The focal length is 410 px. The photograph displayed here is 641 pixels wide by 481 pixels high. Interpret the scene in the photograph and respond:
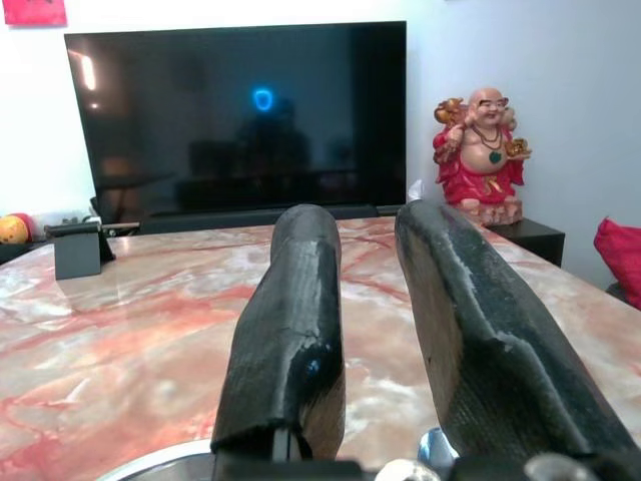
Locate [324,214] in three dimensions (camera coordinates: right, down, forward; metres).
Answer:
(0.002, -0.004, 0.095)

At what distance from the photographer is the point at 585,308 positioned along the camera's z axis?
0.422 meters

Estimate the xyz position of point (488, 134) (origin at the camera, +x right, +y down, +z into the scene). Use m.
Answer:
(0.581, -0.330, 1.345)

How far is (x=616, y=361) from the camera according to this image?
33.2cm

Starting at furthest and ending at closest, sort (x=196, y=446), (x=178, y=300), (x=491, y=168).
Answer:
(x=491, y=168) > (x=178, y=300) > (x=196, y=446)

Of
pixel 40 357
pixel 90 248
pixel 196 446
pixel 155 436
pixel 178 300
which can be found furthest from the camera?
pixel 90 248

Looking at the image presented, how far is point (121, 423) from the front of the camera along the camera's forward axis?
0.964ft

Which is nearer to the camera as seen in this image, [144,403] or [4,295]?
[144,403]

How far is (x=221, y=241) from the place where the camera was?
76.8cm

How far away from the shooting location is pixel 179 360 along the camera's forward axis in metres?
0.370

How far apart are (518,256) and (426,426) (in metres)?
0.399

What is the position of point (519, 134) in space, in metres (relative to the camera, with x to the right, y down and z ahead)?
(0.777, -0.373, 1.519)

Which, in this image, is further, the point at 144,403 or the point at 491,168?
the point at 491,168

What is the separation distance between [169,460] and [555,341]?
0.639 feet

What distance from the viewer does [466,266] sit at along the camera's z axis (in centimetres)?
6.9

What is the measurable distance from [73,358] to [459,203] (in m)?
1.246

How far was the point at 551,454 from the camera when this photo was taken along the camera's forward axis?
5.8cm

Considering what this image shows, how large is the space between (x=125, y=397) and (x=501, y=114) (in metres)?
1.385

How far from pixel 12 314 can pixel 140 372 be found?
266 mm

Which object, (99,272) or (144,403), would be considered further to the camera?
(99,272)

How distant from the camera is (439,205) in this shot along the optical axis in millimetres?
91

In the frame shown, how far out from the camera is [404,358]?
1.148ft

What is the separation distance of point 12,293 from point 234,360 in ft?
2.157
